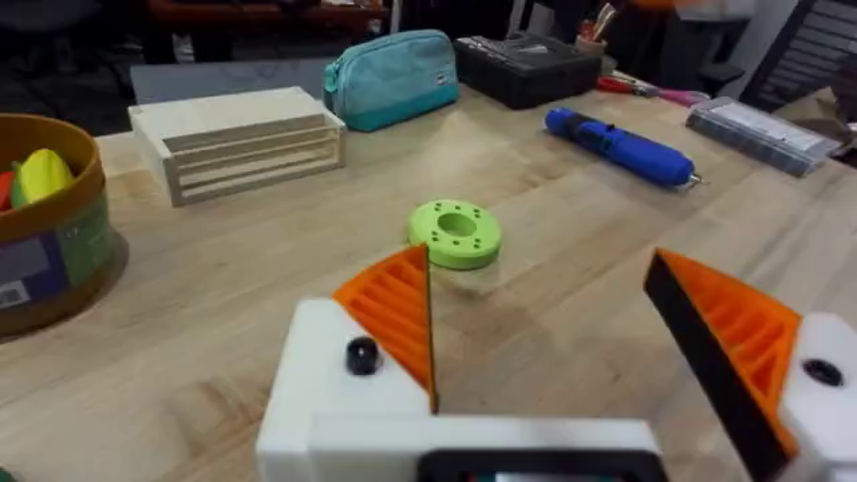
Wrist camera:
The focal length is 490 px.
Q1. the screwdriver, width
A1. Roughly 4.3 cm.

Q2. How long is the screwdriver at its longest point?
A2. Roughly 22.1 cm.

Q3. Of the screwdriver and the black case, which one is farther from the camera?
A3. The black case.

